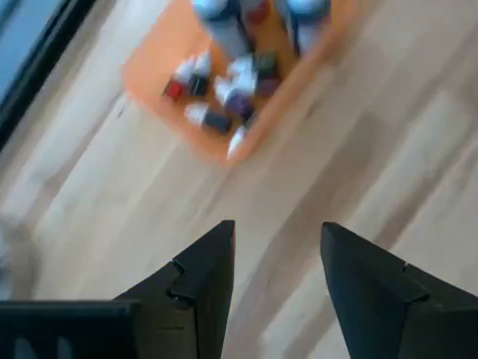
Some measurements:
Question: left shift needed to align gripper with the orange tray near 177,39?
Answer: yes

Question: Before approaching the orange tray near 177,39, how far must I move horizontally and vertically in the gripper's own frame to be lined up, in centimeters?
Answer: left by 8.4 centimeters, up by 7.9 centimeters

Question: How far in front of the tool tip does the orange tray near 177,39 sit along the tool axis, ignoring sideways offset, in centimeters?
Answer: 24.0 centimeters

